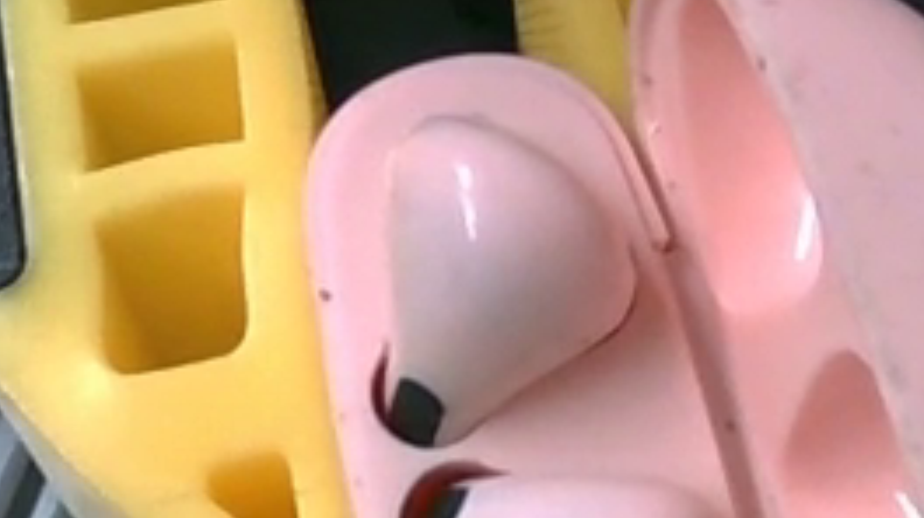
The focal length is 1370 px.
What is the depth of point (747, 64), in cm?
7.4
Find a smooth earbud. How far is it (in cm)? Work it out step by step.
Location: (512, 271)
Endpoints: (508, 402), (513, 139)
Size in pixels = √((513 − 508)² + (402 − 139)²) = 263 px
Real size ≈ 1.4 cm
Distance from the camera = focal length × real size ÷ size in pixels = 1370 × 1.4 ÷ 263 = 7.3 cm
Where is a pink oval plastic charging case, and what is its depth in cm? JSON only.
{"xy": [880, 351], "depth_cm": 6.0}
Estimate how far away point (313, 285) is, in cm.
8.4
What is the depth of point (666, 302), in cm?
7.6
